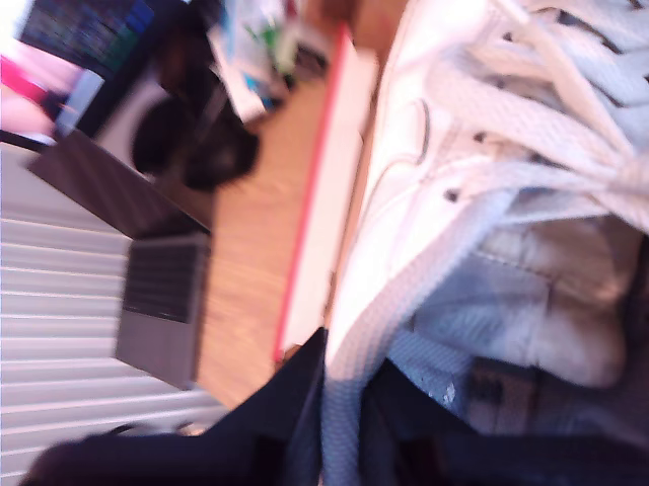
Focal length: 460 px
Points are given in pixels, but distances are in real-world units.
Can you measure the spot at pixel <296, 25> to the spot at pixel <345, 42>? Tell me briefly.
My estimate is 0.089 m.
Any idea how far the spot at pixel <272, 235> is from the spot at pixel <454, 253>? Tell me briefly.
I get 0.483 m.
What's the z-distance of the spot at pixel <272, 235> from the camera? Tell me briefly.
Looks like 0.560 m.
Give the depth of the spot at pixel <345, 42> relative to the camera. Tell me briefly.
Somewhere near 0.444 m.
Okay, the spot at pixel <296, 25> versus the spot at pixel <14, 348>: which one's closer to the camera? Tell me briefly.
It looks like the spot at pixel <296, 25> is nearer.
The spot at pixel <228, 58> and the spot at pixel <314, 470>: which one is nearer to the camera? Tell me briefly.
The spot at pixel <314, 470> sits closer.
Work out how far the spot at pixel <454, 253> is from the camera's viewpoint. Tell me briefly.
0.086 m or so.
